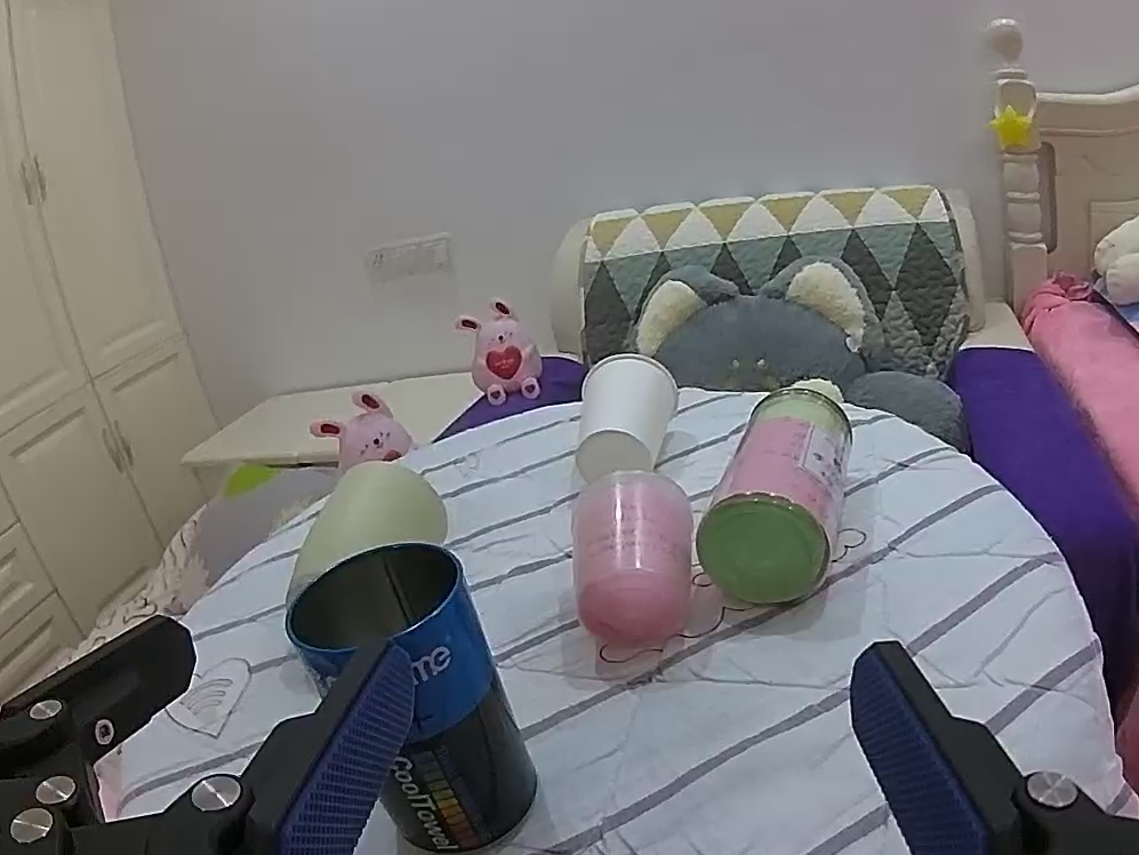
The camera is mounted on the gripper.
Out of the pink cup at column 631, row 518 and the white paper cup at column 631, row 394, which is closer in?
The pink cup.
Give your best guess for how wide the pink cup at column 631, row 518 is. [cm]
5.5 cm.
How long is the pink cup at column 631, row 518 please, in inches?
3.3 in.
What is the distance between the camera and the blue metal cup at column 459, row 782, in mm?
224 mm.
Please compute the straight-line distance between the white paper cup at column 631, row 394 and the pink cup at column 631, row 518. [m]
0.165 m.
